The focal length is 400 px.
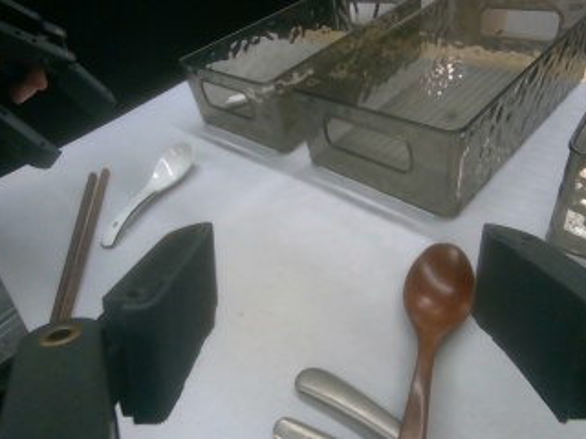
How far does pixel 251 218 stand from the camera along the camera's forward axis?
343 millimetres

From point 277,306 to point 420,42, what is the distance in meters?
0.338

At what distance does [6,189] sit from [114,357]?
1.670 ft

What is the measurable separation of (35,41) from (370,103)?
0.964ft

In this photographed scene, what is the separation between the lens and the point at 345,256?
29.0cm

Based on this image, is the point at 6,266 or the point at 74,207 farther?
the point at 74,207

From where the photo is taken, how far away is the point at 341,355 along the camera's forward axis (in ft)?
0.770

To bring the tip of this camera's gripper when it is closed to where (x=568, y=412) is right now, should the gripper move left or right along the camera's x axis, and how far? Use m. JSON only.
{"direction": "right", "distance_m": 0.038}

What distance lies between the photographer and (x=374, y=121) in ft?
0.918

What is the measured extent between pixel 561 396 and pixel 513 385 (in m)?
0.153

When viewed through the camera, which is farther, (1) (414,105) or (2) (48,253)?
(1) (414,105)

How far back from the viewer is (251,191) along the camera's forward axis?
372 millimetres

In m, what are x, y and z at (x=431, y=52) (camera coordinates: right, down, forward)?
(0.162, -0.196, 0.457)

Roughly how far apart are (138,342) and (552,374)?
76mm

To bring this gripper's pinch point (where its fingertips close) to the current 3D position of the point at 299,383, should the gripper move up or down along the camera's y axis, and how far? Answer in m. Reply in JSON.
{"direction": "down", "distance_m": 0.084}

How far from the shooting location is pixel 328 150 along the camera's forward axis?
34.7 centimetres

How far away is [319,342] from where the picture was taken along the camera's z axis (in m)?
0.244

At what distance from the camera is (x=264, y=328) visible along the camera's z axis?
260 millimetres

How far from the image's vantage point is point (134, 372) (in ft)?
0.219

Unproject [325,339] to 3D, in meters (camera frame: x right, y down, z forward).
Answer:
(0.020, 0.074, 0.245)

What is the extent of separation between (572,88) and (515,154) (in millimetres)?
118

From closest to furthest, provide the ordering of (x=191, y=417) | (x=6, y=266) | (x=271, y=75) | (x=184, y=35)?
(x=191, y=417), (x=6, y=266), (x=271, y=75), (x=184, y=35)

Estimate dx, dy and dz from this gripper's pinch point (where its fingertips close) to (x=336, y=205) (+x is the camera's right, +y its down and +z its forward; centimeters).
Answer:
(2.3, -1.8, 21.9)

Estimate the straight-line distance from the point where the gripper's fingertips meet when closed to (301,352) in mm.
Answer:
150

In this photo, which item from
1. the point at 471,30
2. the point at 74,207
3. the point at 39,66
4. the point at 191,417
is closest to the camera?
the point at 191,417

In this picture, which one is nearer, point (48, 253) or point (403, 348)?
point (403, 348)

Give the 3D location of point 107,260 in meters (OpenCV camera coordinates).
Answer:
(-0.158, 0.035, 0.345)
